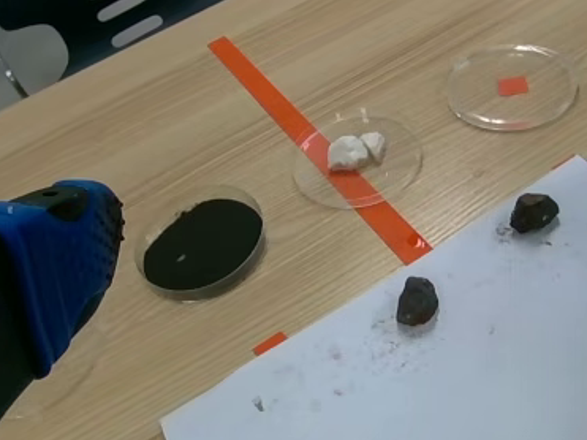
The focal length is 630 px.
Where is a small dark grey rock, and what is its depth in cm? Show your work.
Pixel: (416, 303)
Edge pixels: (416, 277), (416, 325)
Apparent size = 325 - 277 = 48 px
Real size ~ 2.6 cm
Depth = focal length * real size / apparent size = 630 * 2.6 / 48 = 34.1 cm
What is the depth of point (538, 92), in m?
0.450
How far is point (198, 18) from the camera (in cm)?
63.2
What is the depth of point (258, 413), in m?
0.331
